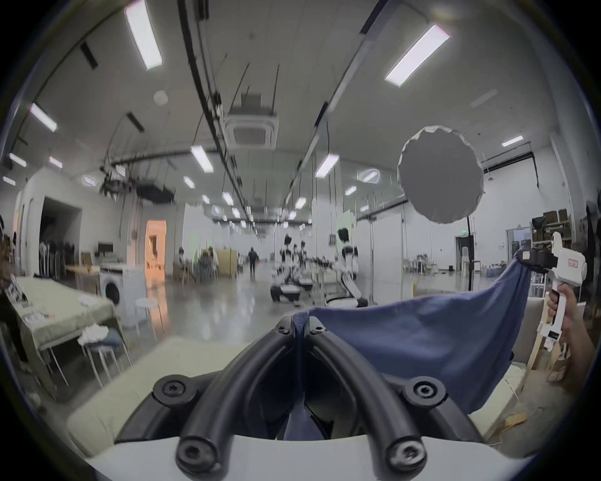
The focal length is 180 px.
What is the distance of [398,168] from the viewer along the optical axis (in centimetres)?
143.2

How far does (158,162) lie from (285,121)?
19.130 feet

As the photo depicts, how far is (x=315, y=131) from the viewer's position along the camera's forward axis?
4187 millimetres

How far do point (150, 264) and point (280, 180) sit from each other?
735.0cm

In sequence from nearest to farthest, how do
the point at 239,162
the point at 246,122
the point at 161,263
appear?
the point at 246,122
the point at 161,263
the point at 239,162

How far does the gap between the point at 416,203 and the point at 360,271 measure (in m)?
3.03

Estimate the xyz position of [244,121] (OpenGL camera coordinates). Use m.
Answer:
(-0.973, 2.077, -2.517)

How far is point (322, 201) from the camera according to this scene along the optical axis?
271.60 inches

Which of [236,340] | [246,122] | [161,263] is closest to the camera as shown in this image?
[236,340]

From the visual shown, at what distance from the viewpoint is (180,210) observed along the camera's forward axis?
6.26 metres

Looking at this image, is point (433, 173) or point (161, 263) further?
point (161, 263)

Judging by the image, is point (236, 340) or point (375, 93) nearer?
point (236, 340)

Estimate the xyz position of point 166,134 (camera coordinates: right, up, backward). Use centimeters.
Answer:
(-487.7, 387.9, -447.2)

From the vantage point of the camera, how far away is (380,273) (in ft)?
11.21

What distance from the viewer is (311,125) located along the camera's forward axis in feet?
17.01

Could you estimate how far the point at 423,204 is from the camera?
1.37m

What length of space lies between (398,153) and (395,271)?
20.094ft

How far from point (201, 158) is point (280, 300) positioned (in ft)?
13.49

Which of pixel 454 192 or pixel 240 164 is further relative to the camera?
pixel 240 164

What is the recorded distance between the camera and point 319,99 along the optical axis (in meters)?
4.00

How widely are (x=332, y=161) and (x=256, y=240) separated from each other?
17.600 ft

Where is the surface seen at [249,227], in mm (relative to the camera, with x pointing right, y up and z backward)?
(-2455, 665, -8305)

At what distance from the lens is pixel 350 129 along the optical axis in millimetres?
5277
